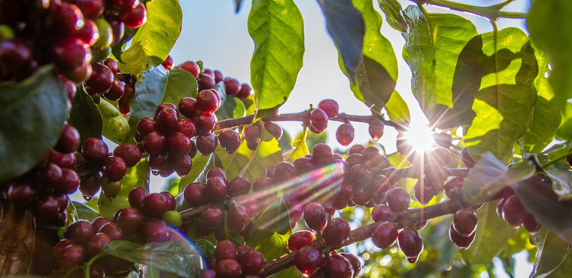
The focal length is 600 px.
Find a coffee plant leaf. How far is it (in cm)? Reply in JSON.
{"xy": [431, 71], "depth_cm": 34.2}
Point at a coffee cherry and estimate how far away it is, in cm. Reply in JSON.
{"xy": [410, 244], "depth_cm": 28.8}
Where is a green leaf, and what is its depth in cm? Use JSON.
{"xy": [496, 89], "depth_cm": 32.9}
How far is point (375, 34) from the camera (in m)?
0.30
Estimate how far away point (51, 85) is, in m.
0.22
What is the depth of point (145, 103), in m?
0.36
